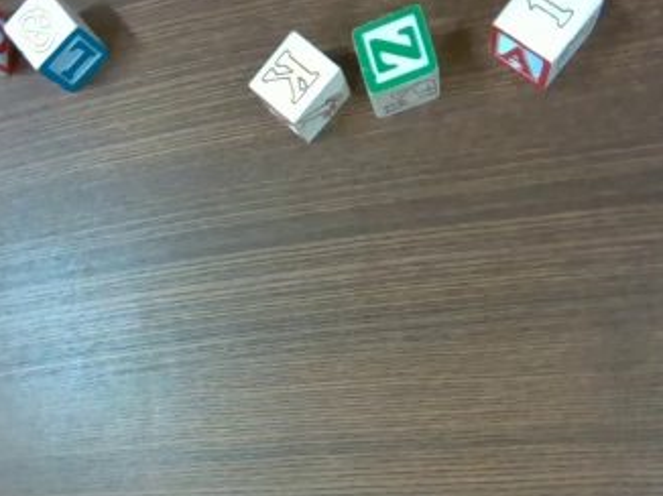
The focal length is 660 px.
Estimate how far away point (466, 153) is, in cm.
29.2
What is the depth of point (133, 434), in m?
0.334
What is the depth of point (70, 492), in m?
0.344
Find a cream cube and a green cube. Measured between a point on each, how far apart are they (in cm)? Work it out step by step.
Cream cube: at (299, 84), depth ≈ 28.0 cm
Green cube: at (395, 39), depth ≈ 27.0 cm
Gap across the image ≈ 4.1 cm
Depth gap = 28.0 - 27.0 = 1.0 cm
Total distance = √(gap across the image² + depth gap²) = √(4.1² + 1.0²) = 4.2 cm
